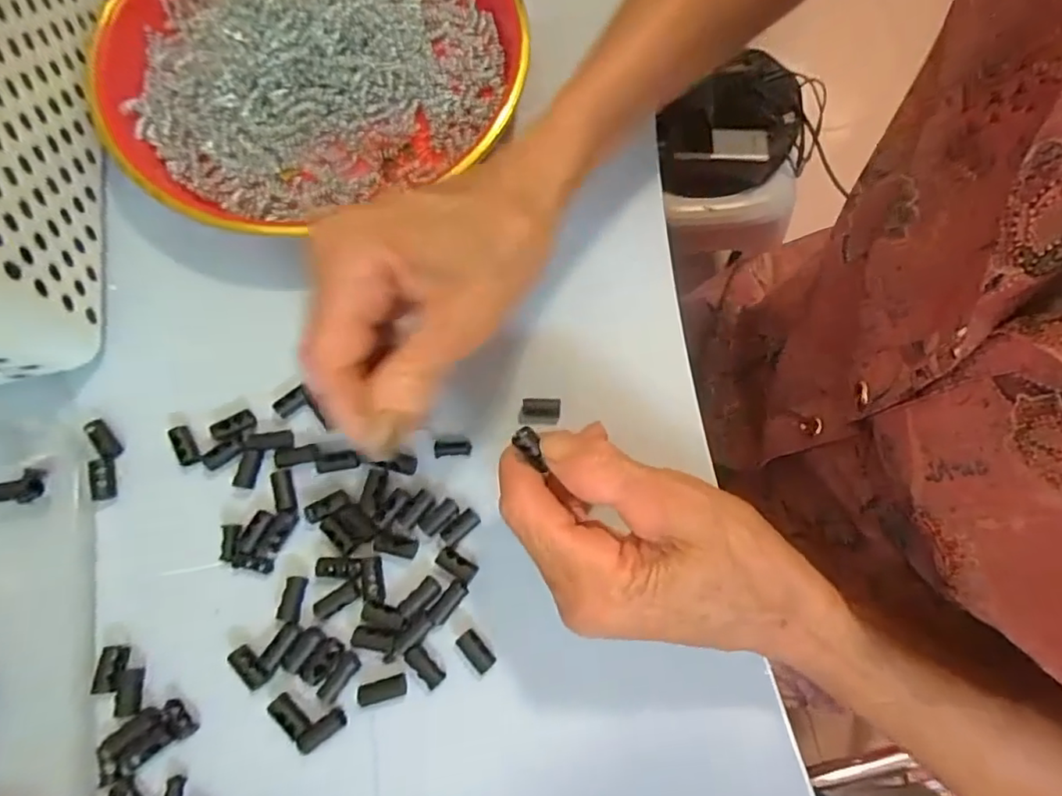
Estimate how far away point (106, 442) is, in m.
0.266
